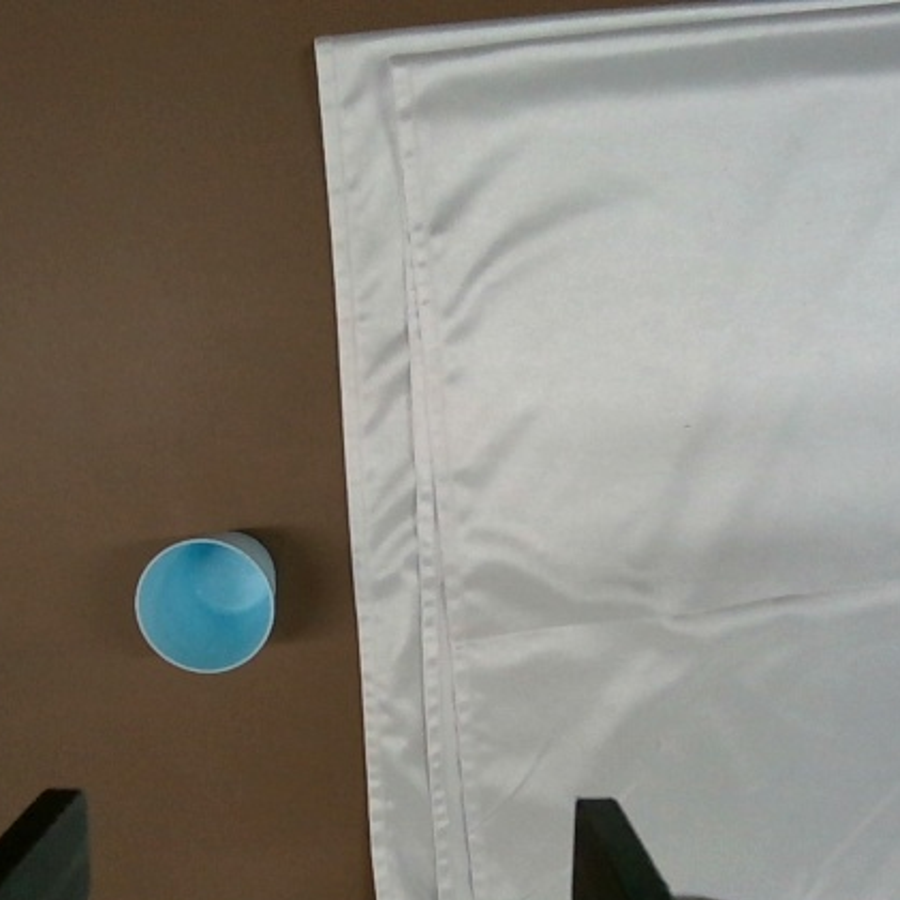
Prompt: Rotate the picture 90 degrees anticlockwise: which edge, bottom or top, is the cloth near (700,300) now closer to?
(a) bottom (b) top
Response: (b)

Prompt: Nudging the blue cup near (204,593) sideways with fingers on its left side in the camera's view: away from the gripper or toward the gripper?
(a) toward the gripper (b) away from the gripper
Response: (a)

